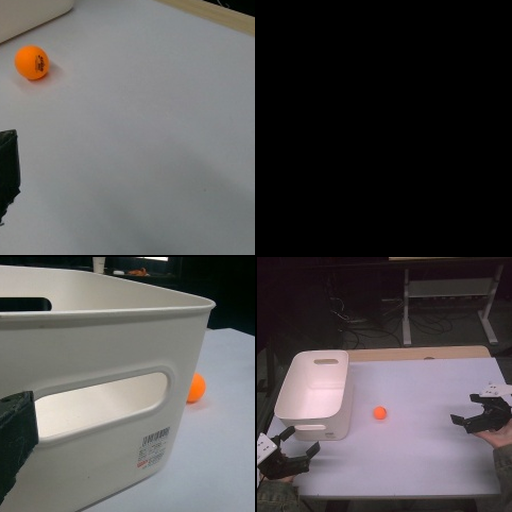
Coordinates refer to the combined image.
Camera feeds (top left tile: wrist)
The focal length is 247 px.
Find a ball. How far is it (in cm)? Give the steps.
Position in the image: (32, 61)
Opposite edges: (15, 62), (49, 62)
Apparent size = 49 - 15 = 34 px
Physical size: about 3.9 cm
Depth = focal length * physical size / apparent size = 247 * 3.9 / 34 = 28.3 cm
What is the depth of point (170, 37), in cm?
35.6
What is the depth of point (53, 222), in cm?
19.4
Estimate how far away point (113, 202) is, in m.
0.202
